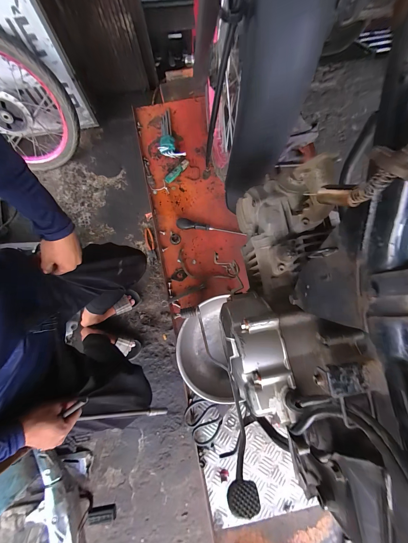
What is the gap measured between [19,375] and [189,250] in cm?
49.5

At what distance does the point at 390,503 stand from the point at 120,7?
1644 millimetres

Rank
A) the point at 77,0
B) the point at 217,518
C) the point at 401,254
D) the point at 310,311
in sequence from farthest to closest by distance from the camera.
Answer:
the point at 77,0, the point at 217,518, the point at 310,311, the point at 401,254

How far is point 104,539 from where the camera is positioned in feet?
2.843

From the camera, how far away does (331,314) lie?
0.228 metres

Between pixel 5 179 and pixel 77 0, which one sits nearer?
pixel 5 179

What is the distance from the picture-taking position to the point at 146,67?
1.138m

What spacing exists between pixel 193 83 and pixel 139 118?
0.779 ft

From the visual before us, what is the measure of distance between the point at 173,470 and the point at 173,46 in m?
2.292

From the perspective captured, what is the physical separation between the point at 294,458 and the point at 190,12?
1988 millimetres

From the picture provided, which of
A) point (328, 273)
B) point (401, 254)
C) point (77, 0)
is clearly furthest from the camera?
point (77, 0)

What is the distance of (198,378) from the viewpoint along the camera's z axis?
1.861 feet

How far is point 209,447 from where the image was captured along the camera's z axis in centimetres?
56.0

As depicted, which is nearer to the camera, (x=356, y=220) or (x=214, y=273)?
(x=356, y=220)

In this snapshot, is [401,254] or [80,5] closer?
[401,254]

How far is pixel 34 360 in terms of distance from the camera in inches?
19.16

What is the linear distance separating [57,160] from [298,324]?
4.624ft

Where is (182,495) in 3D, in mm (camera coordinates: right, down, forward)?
(-91, 941, 895)

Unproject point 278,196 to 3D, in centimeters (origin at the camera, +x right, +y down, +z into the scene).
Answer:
(10.6, -10.8, 30.4)

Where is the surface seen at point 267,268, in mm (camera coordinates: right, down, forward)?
(92, -5, 307)

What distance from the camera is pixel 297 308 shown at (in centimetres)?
27.5

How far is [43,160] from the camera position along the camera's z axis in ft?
3.673

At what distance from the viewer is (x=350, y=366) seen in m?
0.196
